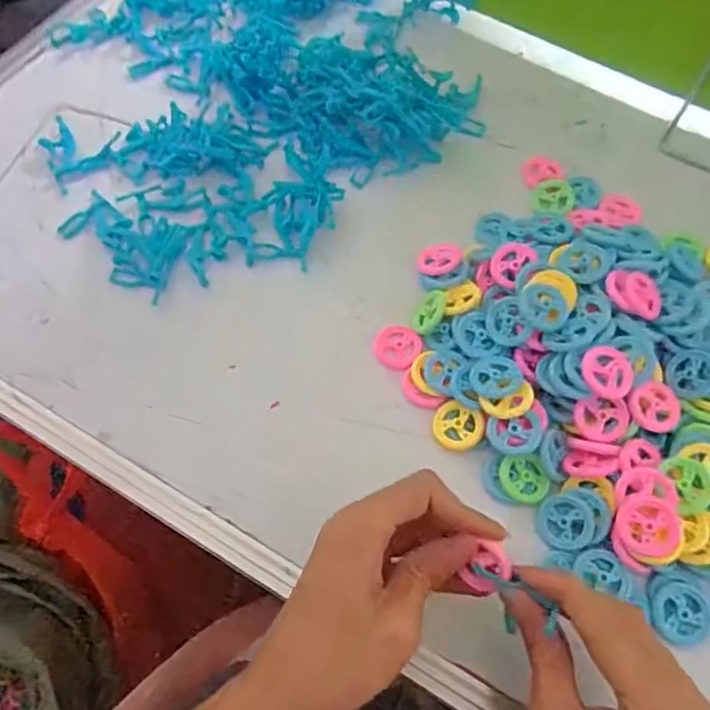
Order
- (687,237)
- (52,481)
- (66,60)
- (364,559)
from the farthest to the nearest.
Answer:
(52,481) > (66,60) > (687,237) > (364,559)

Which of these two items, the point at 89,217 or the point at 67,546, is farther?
the point at 67,546

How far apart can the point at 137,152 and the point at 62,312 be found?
142 mm

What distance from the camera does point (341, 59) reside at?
0.465 metres

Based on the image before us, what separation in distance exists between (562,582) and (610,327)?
156mm

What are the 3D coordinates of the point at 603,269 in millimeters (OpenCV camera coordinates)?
(153, -52, 369)

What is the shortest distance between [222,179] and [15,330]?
0.175 metres

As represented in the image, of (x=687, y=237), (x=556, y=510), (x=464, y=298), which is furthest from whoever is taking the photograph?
(x=687, y=237)

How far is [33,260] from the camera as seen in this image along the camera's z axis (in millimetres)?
415

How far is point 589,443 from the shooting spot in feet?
1.102

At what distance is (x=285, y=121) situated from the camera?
46.4cm

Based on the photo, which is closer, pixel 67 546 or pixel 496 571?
pixel 496 571

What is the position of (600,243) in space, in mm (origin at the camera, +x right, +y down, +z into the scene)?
(157, -72, 383)

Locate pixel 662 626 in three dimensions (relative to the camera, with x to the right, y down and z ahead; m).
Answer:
(0.156, 0.138, 0.305)

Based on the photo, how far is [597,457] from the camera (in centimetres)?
33.3

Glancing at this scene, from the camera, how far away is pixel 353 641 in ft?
0.796

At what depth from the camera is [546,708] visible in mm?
244

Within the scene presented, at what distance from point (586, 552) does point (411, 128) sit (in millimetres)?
303

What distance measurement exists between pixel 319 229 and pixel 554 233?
0.525 feet

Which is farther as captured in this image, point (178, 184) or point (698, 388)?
point (178, 184)

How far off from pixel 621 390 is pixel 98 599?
21.40 inches

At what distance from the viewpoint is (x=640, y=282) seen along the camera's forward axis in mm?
356

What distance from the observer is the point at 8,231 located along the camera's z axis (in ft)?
1.395
